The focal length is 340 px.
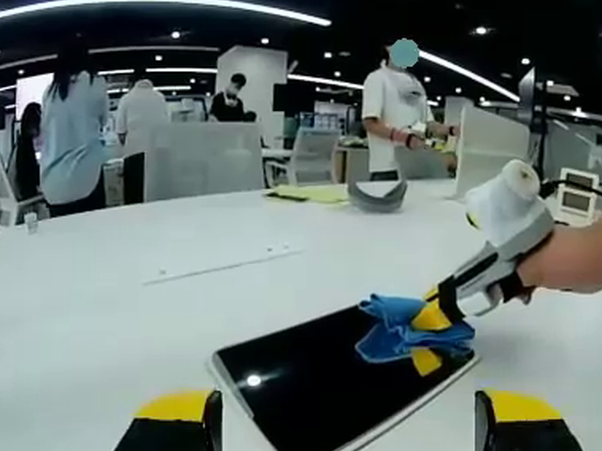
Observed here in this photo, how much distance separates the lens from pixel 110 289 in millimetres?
440

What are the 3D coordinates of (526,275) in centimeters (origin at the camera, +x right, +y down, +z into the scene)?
(20.1, 4.3, 25.1)

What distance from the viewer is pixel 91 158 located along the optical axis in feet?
5.242

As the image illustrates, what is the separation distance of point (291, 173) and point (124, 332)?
2587mm

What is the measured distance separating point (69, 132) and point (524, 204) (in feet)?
6.521

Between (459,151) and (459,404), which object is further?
(459,151)

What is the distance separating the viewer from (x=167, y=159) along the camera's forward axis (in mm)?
1135

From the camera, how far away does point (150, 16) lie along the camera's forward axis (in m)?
4.118

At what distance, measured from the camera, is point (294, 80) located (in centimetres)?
570.0

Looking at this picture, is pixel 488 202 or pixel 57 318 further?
pixel 57 318

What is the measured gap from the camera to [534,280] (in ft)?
0.813

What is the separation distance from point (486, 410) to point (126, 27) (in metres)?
6.087

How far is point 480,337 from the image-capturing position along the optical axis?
338mm

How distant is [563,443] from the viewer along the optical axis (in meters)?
0.054

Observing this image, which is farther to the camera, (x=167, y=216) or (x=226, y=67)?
(x=226, y=67)

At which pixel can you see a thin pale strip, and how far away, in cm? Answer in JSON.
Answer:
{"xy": [219, 264], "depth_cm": 54.4}

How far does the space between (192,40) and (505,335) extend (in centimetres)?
639.4

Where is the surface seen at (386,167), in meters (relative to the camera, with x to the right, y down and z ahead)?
(0.451, -0.312, 1.733)
